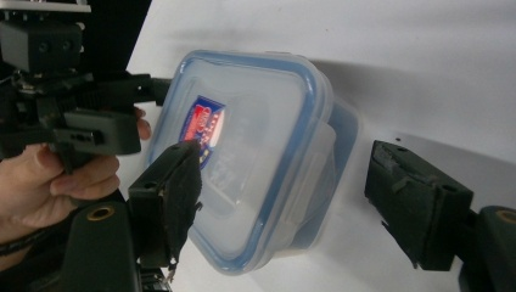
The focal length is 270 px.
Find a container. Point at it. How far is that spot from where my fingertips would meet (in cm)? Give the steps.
Where the fingertips would meet: at (278, 166), depth ≈ 11.2 cm
Container: at (250, 101), depth ≈ 11.7 cm
Ahead = object depth − fingertip depth = 11.7 − 11.2 = 0.5 cm
Right of the fingertips ≈ -1.2 cm
Down from the fingertips ≈ -2.8 cm
Straight-line distance = √(ahead² + right² + down²) = √(0.5² + (-1.2)² + (-2.8)²) = 3.1 cm
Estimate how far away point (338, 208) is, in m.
0.131
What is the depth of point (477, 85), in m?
0.101
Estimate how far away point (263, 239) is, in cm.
9.7
